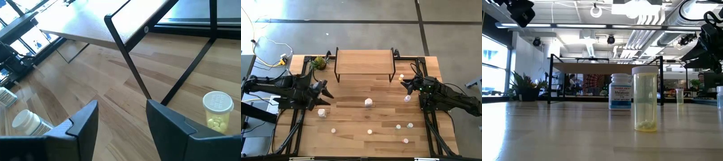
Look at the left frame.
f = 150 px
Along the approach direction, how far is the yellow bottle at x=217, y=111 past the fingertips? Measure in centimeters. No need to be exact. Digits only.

4

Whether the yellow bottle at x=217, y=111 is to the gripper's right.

yes

